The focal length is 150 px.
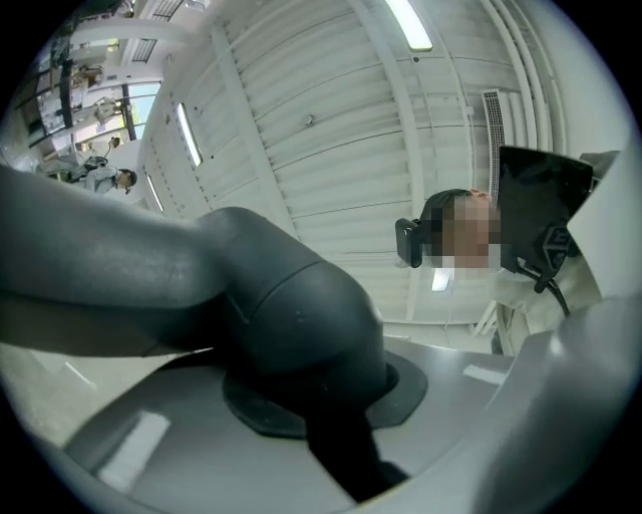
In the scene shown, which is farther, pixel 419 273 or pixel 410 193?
pixel 419 273

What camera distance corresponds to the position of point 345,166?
1.498 meters

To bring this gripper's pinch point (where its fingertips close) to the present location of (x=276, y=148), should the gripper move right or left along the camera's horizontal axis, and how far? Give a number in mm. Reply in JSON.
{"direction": "left", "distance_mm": 545}

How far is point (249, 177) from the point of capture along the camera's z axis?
1964 mm

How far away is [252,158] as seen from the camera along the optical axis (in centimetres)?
160.0

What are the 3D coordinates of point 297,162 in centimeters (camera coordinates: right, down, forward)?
(-26.7, -111.5, 164.7)

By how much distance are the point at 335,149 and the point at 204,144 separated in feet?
7.564

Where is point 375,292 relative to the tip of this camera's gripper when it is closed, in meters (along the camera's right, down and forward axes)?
(0.908, 0.569, 2.239)

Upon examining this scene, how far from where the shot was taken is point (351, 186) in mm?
1604

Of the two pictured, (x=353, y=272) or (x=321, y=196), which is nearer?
(x=321, y=196)

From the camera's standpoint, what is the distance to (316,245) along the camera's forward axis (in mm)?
2262

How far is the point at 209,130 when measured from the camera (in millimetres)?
1679

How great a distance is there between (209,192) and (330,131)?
2.511m

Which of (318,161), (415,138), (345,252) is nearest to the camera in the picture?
(415,138)

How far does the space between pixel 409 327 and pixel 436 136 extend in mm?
2787

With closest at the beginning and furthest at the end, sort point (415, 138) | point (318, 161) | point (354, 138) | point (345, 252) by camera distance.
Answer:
1. point (415, 138)
2. point (354, 138)
3. point (318, 161)
4. point (345, 252)

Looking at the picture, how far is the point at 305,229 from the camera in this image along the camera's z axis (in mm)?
2173

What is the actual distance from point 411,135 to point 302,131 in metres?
1.132

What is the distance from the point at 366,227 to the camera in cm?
181.7

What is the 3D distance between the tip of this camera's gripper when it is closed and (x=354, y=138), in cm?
175.2

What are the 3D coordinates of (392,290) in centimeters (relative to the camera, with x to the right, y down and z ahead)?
(114.1, 56.4, 219.5)

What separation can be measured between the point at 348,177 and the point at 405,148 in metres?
0.667

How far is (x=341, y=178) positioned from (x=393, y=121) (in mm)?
794

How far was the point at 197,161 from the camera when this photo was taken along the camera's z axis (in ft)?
5.522

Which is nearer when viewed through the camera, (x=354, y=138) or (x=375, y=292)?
(x=354, y=138)

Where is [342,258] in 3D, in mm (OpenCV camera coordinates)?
(341, 58, 2226)

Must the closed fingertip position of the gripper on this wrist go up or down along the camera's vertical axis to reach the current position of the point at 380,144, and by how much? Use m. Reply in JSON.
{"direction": "up", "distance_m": 1.149}
